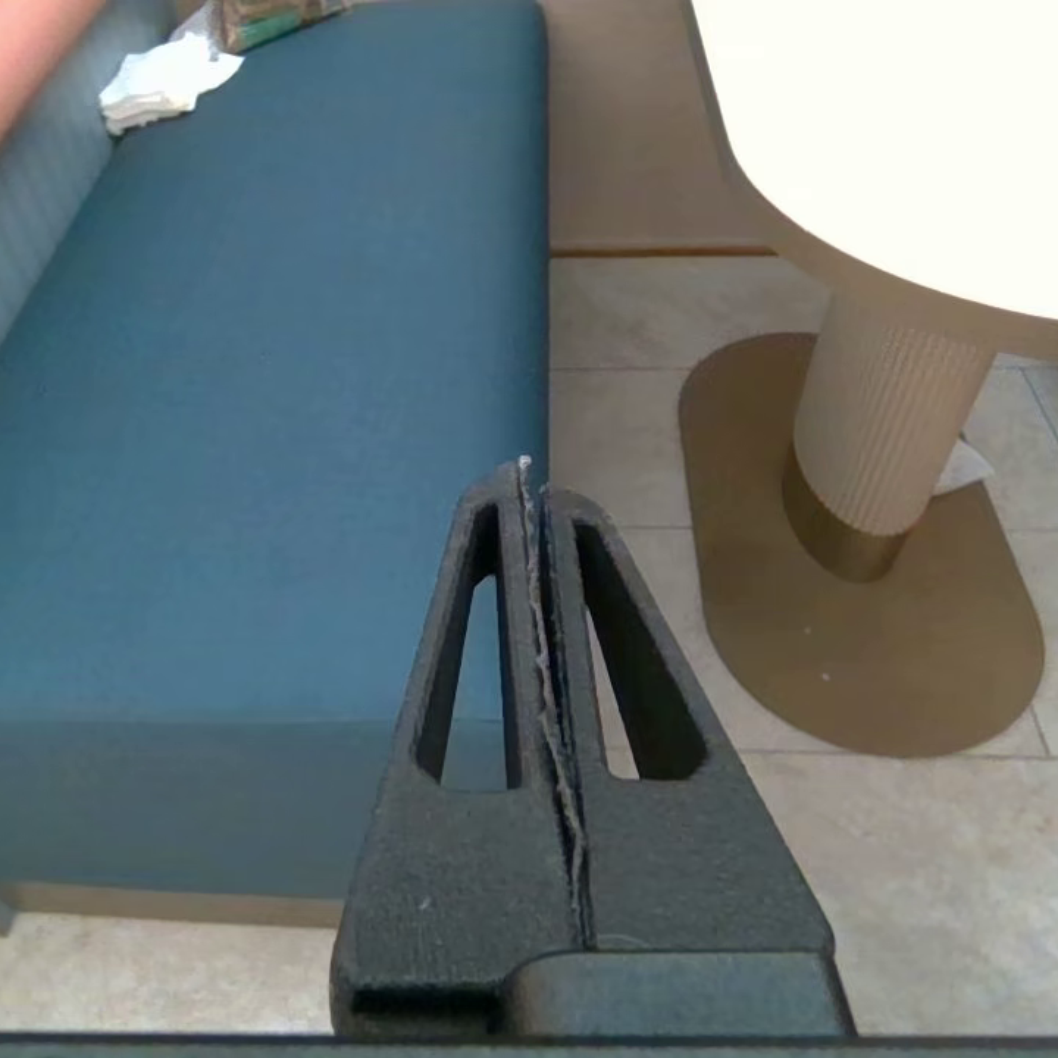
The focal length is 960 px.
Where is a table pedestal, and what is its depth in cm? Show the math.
Position in the image: (869, 612)
Endpoints: (822, 332), (895, 754)
Apparent size = √((895 − 822)² + (754 − 332)²) = 428 px
True size ≈ 48.2 cm
Distance = focal length × true size ÷ apparent size = 960 × 48.2 ÷ 428 = 108.1 cm
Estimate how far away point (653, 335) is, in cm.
154.4
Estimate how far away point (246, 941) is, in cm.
95.4
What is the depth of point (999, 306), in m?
0.371
